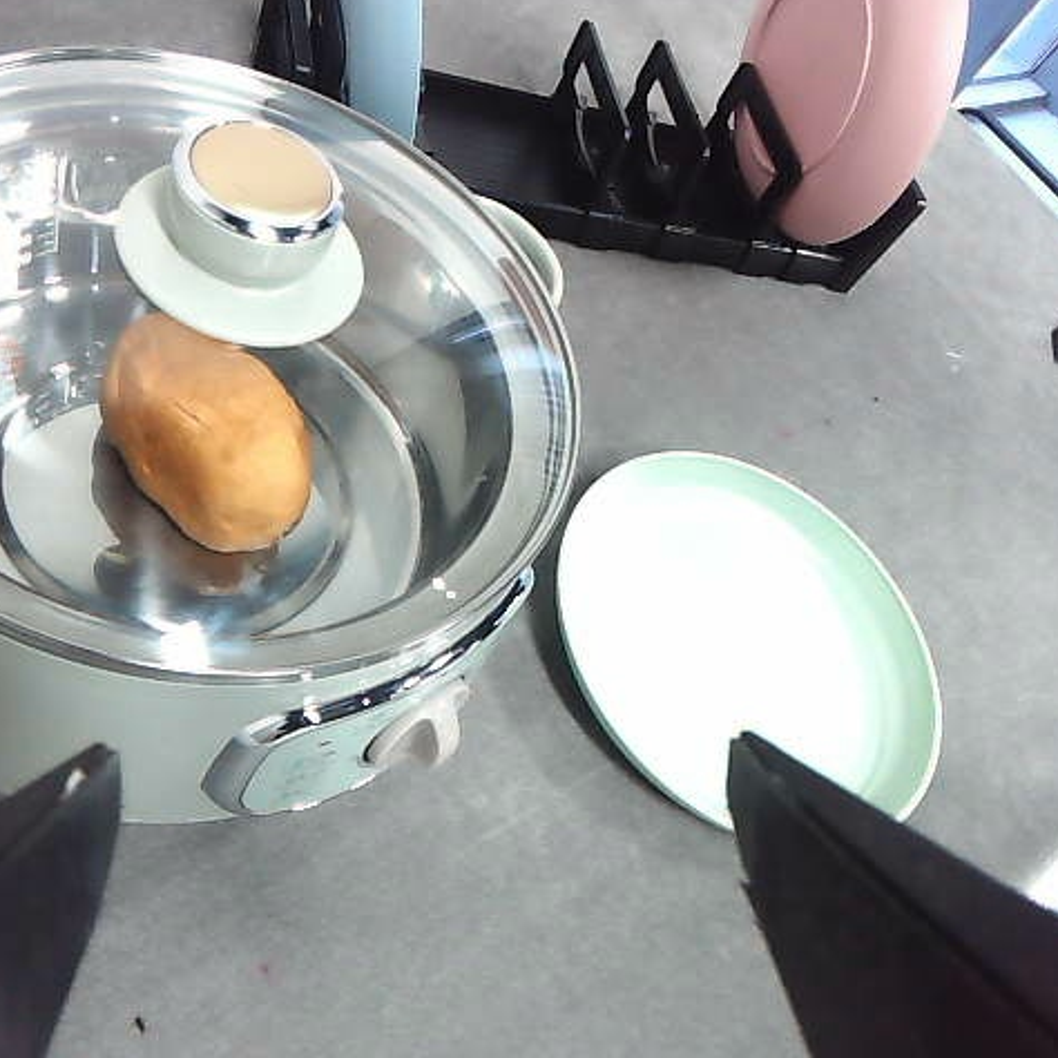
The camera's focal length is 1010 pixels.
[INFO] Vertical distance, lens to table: 37.7 cm
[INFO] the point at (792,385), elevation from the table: 0.0 cm
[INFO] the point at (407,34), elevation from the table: 12.7 cm
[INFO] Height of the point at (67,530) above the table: 3.8 cm
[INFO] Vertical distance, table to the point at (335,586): 3.6 cm
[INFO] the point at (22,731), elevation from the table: 8.6 cm
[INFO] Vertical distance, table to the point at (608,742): 0.0 cm
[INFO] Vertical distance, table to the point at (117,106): 13.4 cm
